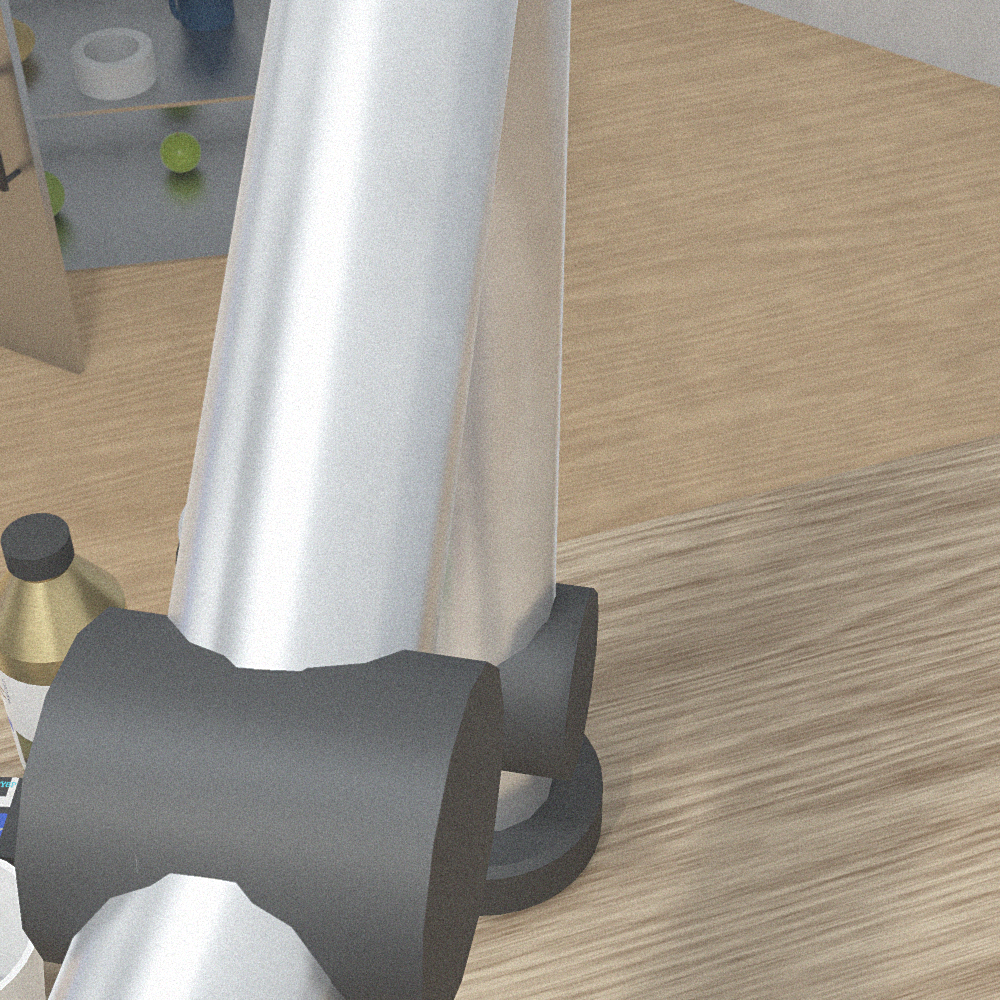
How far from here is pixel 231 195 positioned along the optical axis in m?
2.943

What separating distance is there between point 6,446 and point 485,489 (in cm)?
189.8

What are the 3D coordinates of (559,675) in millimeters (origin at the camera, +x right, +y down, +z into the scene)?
(25, 72, 801)

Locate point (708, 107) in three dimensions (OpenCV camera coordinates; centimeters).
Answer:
(33.5, -63.0, 311.2)

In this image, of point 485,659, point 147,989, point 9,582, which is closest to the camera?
point 147,989

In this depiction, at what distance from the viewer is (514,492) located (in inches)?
29.75

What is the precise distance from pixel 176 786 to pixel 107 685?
30 mm

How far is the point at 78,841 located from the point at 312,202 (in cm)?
16.0

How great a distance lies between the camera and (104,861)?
42.0 centimetres

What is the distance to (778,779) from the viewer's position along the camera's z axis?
939 millimetres

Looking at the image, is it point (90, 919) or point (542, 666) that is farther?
point (542, 666)

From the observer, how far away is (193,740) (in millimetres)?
421

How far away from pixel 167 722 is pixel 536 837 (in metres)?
0.470

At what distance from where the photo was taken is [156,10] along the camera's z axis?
2.841m

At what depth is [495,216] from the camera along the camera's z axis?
0.679 m

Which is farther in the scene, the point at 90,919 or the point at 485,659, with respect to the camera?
the point at 485,659

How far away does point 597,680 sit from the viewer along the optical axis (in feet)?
3.241

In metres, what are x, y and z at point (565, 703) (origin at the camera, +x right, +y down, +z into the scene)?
(0.027, 0.084, 0.801)

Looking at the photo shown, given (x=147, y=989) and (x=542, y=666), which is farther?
(x=542, y=666)

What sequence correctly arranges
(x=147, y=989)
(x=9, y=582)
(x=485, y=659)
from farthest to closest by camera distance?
1. (x=9, y=582)
2. (x=485, y=659)
3. (x=147, y=989)

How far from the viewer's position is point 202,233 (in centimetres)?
287.1

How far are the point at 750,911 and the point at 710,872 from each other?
1.08 inches

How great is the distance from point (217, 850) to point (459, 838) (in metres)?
0.056
